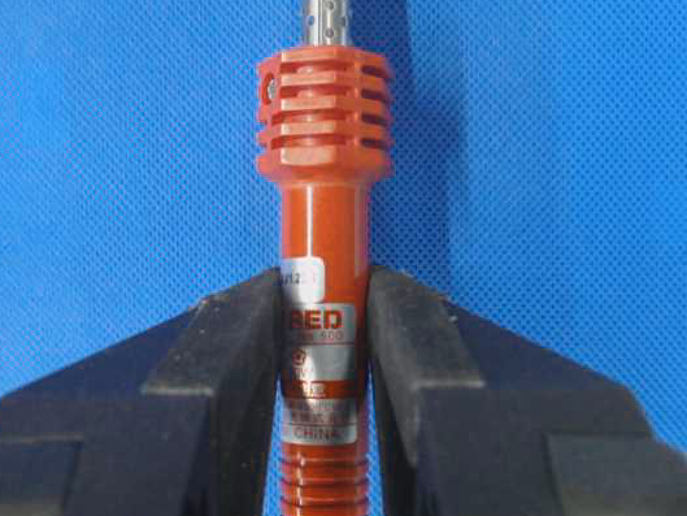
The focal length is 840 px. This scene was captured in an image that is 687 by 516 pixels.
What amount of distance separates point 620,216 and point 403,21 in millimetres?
56

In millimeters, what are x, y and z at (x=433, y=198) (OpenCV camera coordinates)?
(17, -12, 165)

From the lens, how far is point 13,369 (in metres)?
0.18

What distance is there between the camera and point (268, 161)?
0.15m

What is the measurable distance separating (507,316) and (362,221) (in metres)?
0.04

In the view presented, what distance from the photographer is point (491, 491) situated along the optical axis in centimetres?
7.4

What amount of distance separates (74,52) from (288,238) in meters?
0.06

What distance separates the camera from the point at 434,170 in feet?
0.54

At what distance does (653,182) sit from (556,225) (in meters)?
0.02

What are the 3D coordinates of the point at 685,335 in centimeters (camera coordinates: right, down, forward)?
(6.6, 1.5, 16.3)

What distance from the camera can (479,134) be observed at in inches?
6.44

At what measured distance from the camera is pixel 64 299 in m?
0.17

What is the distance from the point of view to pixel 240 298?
0.13m

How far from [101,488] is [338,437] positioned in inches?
3.18

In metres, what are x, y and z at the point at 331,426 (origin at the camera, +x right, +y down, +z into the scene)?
(-0.002, 0.030, 0.150)

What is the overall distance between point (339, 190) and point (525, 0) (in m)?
0.05

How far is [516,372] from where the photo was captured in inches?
3.72

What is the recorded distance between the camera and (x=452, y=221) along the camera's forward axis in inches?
6.49
